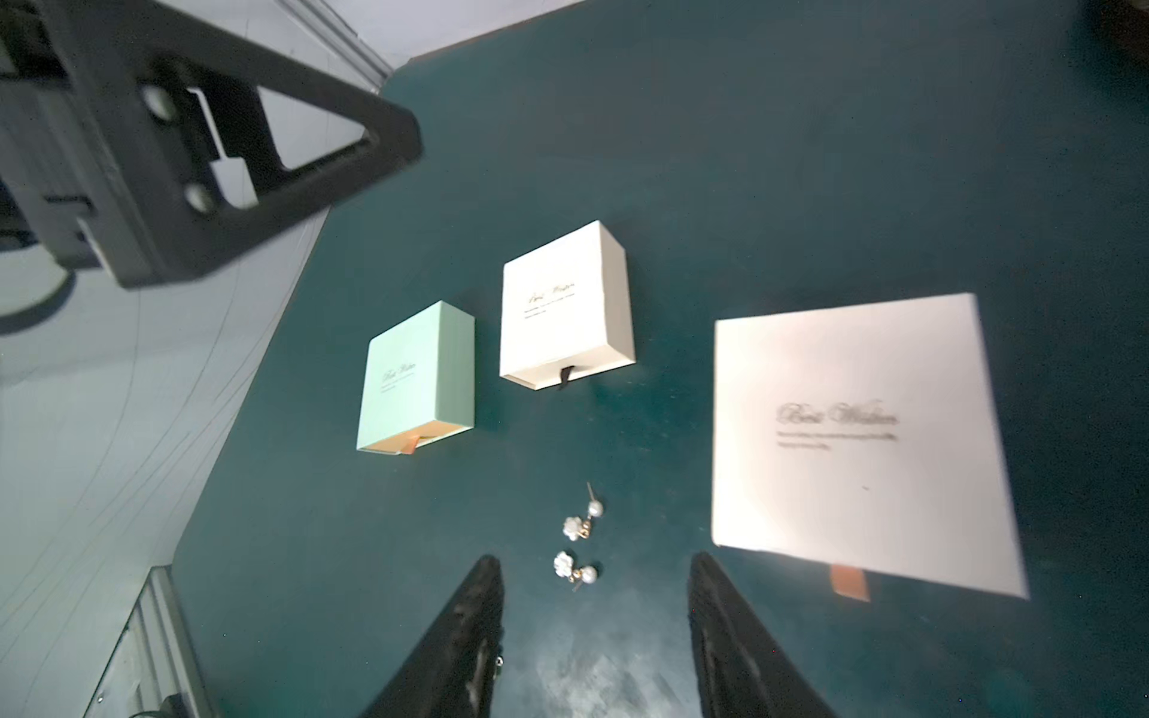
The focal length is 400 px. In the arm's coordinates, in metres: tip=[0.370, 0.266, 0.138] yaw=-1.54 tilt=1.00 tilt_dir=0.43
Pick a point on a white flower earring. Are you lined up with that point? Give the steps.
White flower earring: at (576, 527)
Where the gripper would land if lowered straight down: (717, 569)
Offset right in the picture: about -0.077 m
Offset up in the picture: about 0.018 m
Picture right, in the arm's axes = (cos(yaw), sin(yaw)) = (cos(-1.54), sin(-1.54)) = (0.031, -1.000)
Picture up, in the arm's axes = (-sin(yaw), cos(yaw)) = (1.000, 0.031)
Move = offset right * picture right + offset up * picture up = -0.077 * (0.031, -1.000) + 0.018 * (1.000, 0.031) = (0.016, 0.078) m
Target = tip + move = (0.370, 0.266) + (0.016, 0.078) = (0.386, 0.344) m
Length of the move = sqrt(0.016^2 + 0.078^2) = 0.080 m
Lined up (within 0.02 m)? 0.080 >= 0.02, so no
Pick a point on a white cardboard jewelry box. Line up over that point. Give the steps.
White cardboard jewelry box: at (564, 285)
Where the gripper would land if lowered straight down: (717, 569)
Offset right in the picture: about -0.065 m
Offset up in the picture: about 0.150 m
Picture right, in the arm's axes = (cos(yaw), sin(yaw)) = (cos(-1.54), sin(-1.54)) = (0.031, -1.000)
Picture up, in the arm's axes = (-sin(yaw), cos(yaw)) = (1.000, 0.031)
Move = offset right * picture right + offset up * picture up = -0.065 * (0.031, -1.000) + 0.150 * (1.000, 0.031) = (0.148, 0.070) m
Target = tip + move = (0.370, 0.266) + (0.148, 0.070) = (0.518, 0.336) m
Length of the move = sqrt(0.148^2 + 0.070^2) = 0.164 m
Already lined up (within 0.02 m)? 0.164 >= 0.02, so no
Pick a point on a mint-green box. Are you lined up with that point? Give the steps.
Mint-green box: at (416, 407)
Where the gripper would land if lowered straight down: (717, 569)
Offset right in the picture: about -0.193 m
Offset up in the picture: about 0.095 m
Picture right, in the arm's axes = (cos(yaw), sin(yaw)) = (cos(-1.54), sin(-1.54)) = (0.031, -1.000)
Picture up, in the arm's axes = (-sin(yaw), cos(yaw)) = (1.000, 0.031)
Move = offset right * picture right + offset up * picture up = -0.193 * (0.031, -1.000) + 0.095 * (1.000, 0.031) = (0.089, 0.196) m
Target = tip + move = (0.370, 0.266) + (0.089, 0.196) = (0.459, 0.462) m
Length of the move = sqrt(0.089^2 + 0.196^2) = 0.215 m
Lined up (within 0.02 m)? 0.215 >= 0.02, so no
